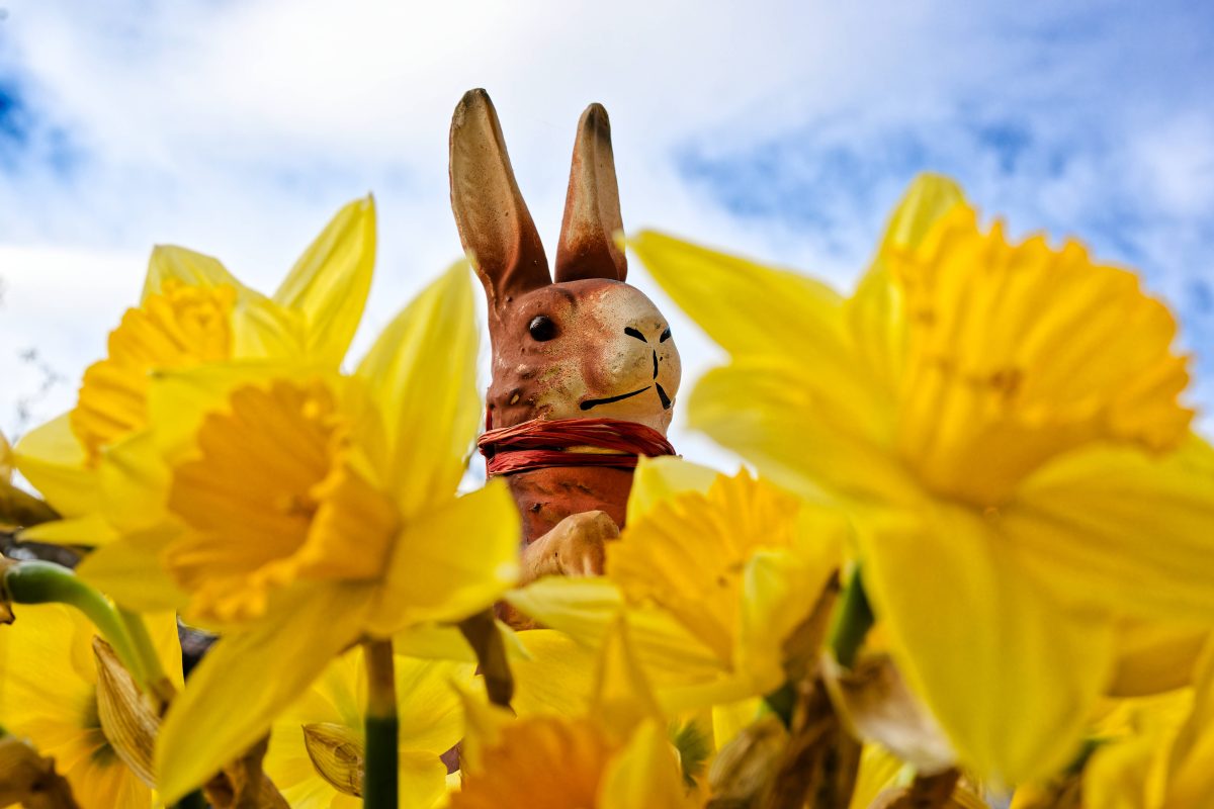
**Question:** i need the depth for the yellow daffodil at (309,517)
Measure in centimetres. No need to be exact. Answer in JSON.
**Answer:** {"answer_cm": 30}

**Question:** What would the red raffia bow measure tip to tip? Measure in centimetres. No need to be exact. Answer in JSON.
**Answer:** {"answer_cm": 7}

**Question:** Please tell me how long the yellow daffodil at (309,517) is. Measure in centimetres. No need to be exact. Answer in JSON.
**Answer:** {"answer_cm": 10}

